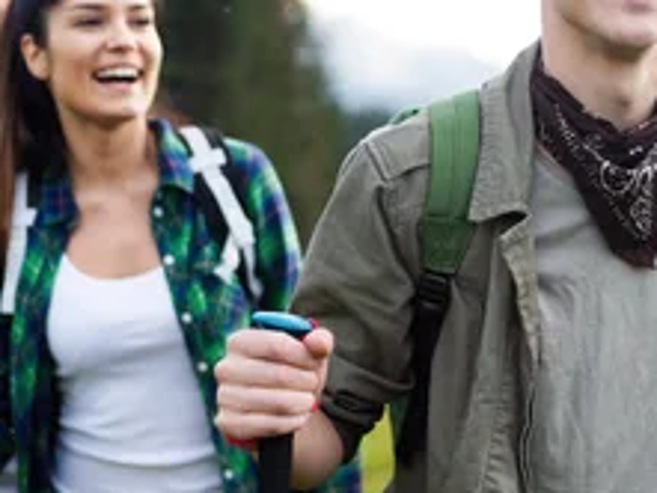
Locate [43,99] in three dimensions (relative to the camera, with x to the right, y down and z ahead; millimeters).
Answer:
(-951, -494, 4576)

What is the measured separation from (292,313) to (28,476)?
58.6 inches

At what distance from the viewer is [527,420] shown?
9.56 ft

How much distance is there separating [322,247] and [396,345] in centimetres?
29

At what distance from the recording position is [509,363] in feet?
9.66

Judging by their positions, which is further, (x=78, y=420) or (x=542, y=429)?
(x=78, y=420)

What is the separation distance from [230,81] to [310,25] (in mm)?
3025

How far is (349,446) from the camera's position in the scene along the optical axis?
3.21 m

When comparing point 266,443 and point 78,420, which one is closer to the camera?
point 266,443

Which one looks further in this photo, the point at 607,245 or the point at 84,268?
the point at 84,268

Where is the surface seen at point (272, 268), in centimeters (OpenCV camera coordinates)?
(-18, 8, 445)

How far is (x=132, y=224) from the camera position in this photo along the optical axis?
439 cm

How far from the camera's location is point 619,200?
9.97 ft

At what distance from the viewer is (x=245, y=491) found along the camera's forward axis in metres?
4.18

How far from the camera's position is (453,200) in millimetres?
2986

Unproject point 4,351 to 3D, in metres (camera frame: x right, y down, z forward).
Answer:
(-1.04, 0.35, 4.40)

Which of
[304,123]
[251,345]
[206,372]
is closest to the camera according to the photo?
[251,345]

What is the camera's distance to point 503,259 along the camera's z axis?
2.94 meters

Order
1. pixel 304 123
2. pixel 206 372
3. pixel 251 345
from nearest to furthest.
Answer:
1. pixel 251 345
2. pixel 206 372
3. pixel 304 123

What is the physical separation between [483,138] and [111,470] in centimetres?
184

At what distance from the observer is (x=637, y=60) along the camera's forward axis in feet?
10.2

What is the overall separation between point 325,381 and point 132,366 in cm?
136

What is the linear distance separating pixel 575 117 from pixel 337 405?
894 millimetres
